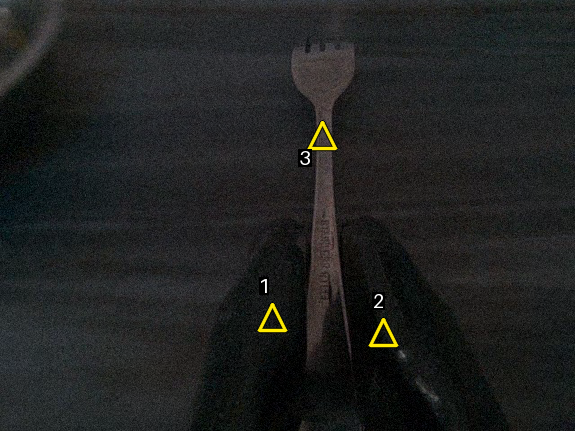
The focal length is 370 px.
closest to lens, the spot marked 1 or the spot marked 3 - the spot marked 1
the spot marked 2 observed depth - 0.060 m
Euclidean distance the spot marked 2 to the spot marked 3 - 0.071 m
